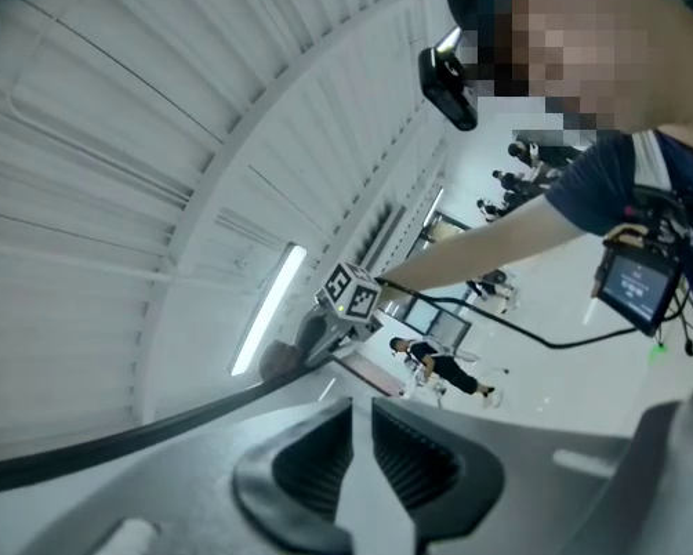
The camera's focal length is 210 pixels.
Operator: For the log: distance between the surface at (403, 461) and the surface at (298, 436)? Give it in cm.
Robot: It's about 4.8 centimetres.
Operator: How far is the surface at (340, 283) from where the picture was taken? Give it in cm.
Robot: Roughly 32.4 centimetres.
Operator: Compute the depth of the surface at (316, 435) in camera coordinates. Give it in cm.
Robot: Looks like 7.1 centimetres.
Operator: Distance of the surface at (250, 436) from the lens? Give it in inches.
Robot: Somewhere near 2.5 inches.
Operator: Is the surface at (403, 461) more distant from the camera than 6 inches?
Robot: no
